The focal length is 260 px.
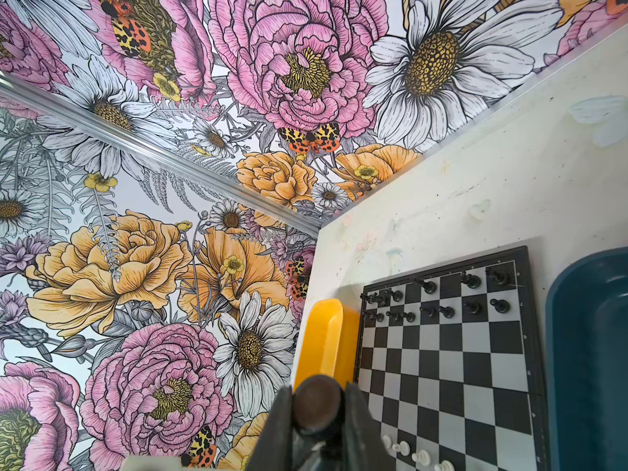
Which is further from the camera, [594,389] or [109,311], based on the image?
[109,311]

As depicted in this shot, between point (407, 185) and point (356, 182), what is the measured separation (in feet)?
0.633

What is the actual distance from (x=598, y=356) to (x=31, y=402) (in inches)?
38.86

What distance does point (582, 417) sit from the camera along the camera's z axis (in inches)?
8.75

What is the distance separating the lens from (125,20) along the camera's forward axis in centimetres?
53.0

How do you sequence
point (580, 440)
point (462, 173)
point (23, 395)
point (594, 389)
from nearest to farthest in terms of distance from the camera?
point (580, 440) < point (594, 389) < point (462, 173) < point (23, 395)

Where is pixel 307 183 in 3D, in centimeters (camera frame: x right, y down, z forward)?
(-2.2, -14.9, 83.4)

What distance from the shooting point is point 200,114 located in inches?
27.09

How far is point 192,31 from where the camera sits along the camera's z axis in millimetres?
517

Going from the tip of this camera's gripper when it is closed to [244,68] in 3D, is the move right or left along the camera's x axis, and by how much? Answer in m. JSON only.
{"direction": "left", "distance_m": 0.141}

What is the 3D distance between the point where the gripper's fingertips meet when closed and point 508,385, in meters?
0.310

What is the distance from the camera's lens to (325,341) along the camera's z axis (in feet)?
2.165

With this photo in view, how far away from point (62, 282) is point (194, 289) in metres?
0.297

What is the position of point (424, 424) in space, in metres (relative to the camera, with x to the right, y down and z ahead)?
(0.154, 0.245, 0.351)

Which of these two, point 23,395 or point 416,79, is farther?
point 23,395

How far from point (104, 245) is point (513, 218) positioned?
91.8 centimetres

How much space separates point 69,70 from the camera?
2.160 ft

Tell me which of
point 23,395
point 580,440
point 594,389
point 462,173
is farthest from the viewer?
point 23,395

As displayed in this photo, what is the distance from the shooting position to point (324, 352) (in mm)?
648

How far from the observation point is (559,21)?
38.6 centimetres

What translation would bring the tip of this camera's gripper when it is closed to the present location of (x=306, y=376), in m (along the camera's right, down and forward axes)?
(-0.018, 0.262, 0.523)

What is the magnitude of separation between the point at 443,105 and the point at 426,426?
1.720 feet

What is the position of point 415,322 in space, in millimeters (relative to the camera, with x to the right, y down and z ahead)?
(169, 136, 428)

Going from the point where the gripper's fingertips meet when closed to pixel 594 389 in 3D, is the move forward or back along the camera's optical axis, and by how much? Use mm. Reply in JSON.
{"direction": "forward", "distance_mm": 143}

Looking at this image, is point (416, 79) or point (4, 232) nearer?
point (416, 79)

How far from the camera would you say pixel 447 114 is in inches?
21.23

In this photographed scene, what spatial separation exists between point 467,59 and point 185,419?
0.980 meters
